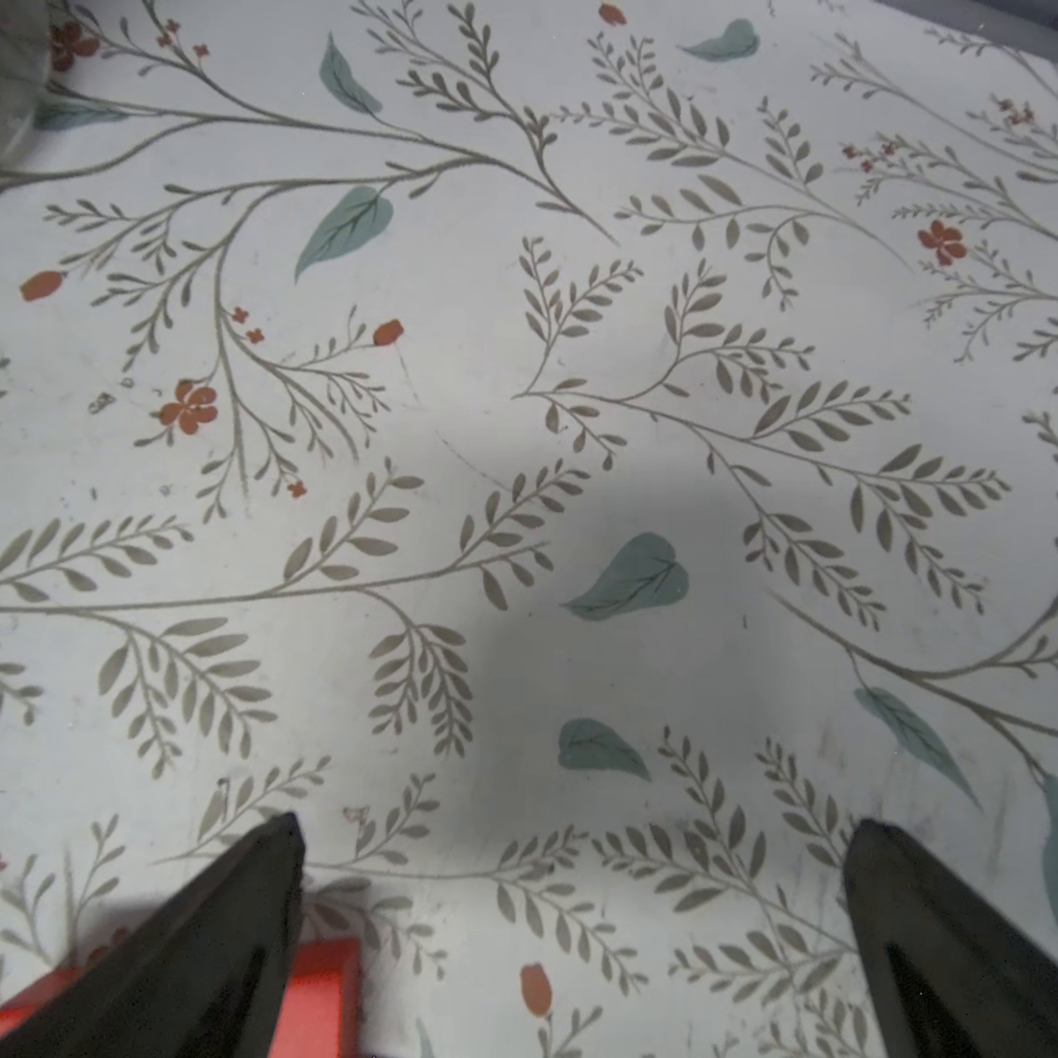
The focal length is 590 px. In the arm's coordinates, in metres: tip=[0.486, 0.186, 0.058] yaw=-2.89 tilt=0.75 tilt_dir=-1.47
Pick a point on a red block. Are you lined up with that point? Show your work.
Red block: pixel (313, 993)
Spot straight below the gripper: (561, 806)
Offset right in the image ~ -0.047 m
Offset up in the image ~ -0.028 m
Image right, in the arm's axes = (cos(yaw), sin(yaw)) = (cos(-2.89), sin(-2.89)) = (-0.969, -0.249)
Image up, in the arm's axes = (-sin(yaw), cos(yaw)) = (0.249, -0.969)
Move = offset right * image right + offset up * image up = -0.047 * (-0.969, -0.249) + (-0.028) * (0.249, -0.969) = (0.039, 0.039) m
New position = tip + move = (0.486, 0.186) + (0.039, 0.039) = (0.525, 0.225) m
Length of the move = sqrt(0.039**2 + 0.039**2) = 0.055 m
Lined up (within 0.02 m)? 0.055 >= 0.02, so no
